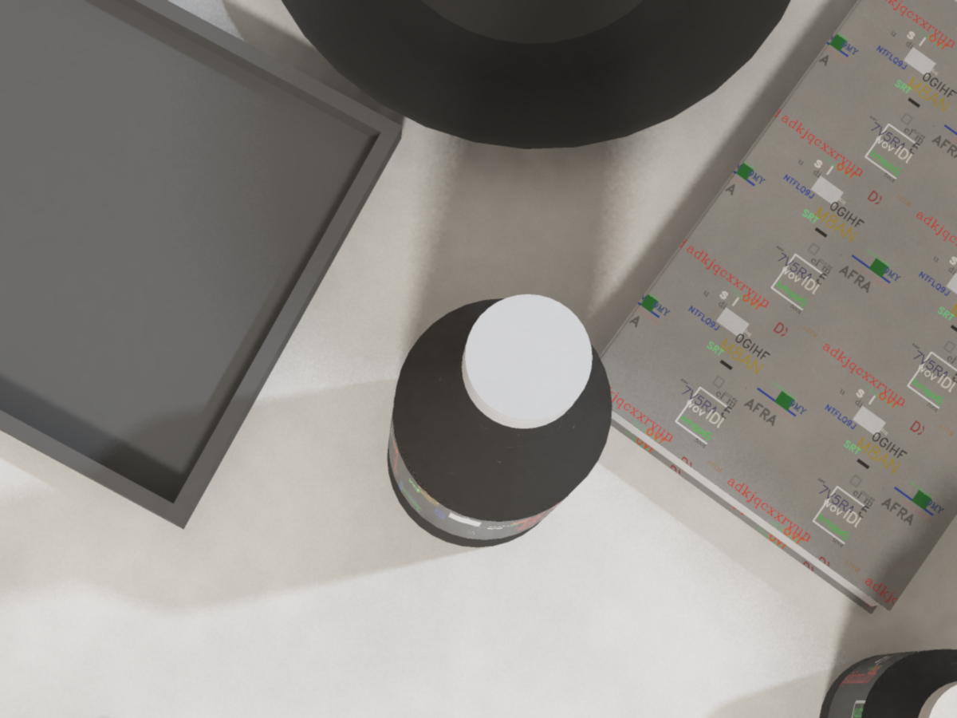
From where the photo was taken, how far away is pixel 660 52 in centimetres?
79.3

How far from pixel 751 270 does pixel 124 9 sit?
0.751 ft

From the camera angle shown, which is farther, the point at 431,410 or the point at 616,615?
the point at 616,615

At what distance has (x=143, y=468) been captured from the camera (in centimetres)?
77.3

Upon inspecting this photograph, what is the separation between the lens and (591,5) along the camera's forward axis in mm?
803

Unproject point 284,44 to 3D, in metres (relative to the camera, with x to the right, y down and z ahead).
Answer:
(-0.066, -0.107, 0.799)

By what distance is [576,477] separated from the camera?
25.17 inches

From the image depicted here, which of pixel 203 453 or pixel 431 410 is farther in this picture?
pixel 203 453

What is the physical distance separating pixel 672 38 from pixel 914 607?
207mm

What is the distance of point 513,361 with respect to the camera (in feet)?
1.82

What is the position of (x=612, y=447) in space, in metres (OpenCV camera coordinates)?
(0.045, 0.030, 0.785)

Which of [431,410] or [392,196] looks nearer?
[431,410]

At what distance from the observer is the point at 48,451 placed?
2.487 feet

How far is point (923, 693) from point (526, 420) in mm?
197

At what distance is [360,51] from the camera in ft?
2.56

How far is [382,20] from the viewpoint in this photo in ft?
2.60

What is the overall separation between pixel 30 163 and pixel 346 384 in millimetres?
129
